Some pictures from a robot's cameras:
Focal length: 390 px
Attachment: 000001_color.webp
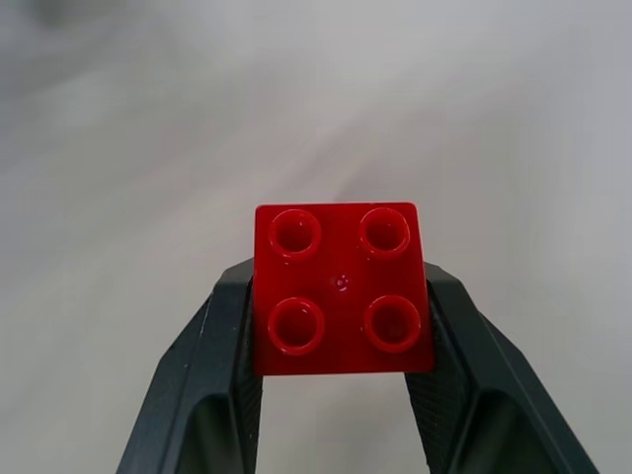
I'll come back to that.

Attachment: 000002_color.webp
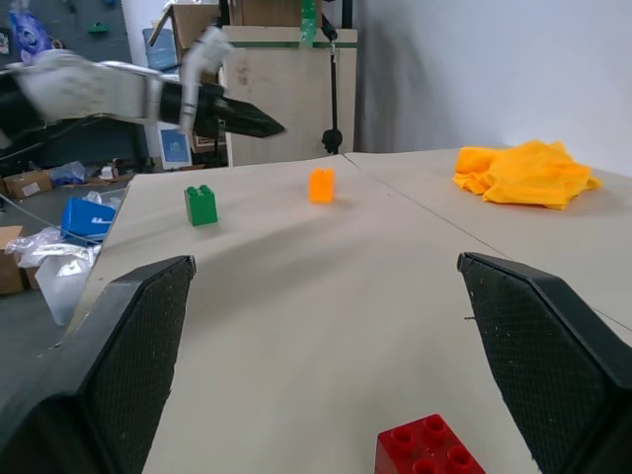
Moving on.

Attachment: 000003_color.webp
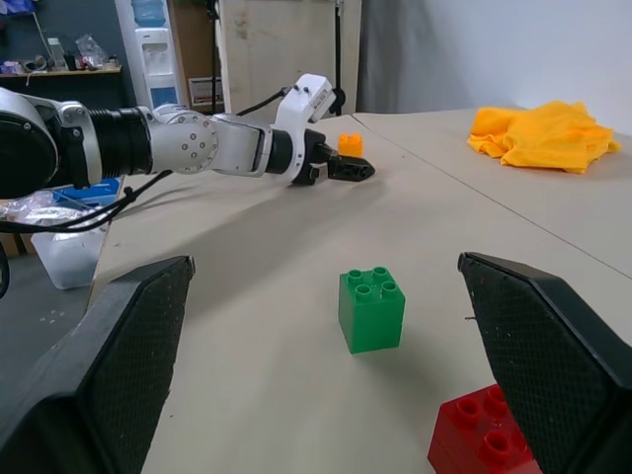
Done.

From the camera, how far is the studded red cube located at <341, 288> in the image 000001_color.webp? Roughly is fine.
approx. 7 centimetres

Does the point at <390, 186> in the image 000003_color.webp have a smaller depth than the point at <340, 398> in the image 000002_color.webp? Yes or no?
no

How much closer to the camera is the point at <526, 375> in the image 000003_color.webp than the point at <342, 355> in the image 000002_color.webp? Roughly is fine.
19 centimetres

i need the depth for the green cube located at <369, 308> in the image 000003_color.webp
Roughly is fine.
approx. 22 centimetres

